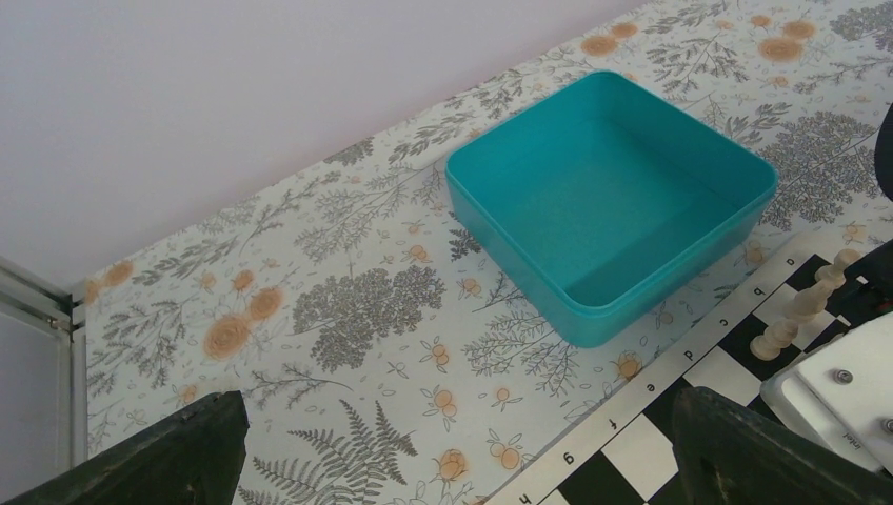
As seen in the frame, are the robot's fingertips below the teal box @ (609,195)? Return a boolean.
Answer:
True.
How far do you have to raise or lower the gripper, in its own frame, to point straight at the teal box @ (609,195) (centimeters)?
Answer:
The up/down offset of the teal box @ (609,195) from the tool axis, in the end effector's frame, is 5 centimeters down.
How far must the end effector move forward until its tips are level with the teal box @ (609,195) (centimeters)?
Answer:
Along the gripper's pointing direction, the teal box @ (609,195) lies ahead of the fingertips by 31 centimeters.
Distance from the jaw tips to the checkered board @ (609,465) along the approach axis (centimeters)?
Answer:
In the gripper's forward direction, the gap from the tips to the checkered board @ (609,465) measures 13 centimeters.
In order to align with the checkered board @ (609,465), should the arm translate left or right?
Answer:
Measured against the claw, the checkered board @ (609,465) lies right.
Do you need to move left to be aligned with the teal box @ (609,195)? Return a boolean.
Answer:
false
